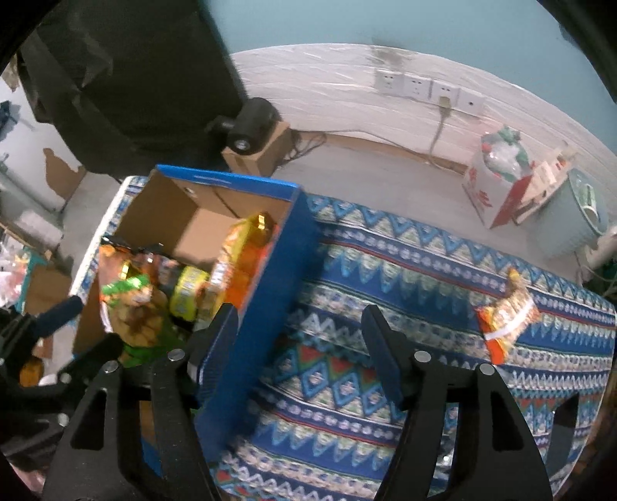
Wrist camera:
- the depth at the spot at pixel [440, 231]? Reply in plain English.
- I'd estimate 252 mm.
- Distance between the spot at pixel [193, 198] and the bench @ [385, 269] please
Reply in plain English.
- Somewhere around 292 mm.
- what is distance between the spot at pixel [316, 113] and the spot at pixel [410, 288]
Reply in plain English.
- ~765 mm
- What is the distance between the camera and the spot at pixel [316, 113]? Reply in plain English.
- 780 mm from the camera.
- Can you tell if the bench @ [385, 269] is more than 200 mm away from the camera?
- Yes.
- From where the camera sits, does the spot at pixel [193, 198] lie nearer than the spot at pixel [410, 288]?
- No.
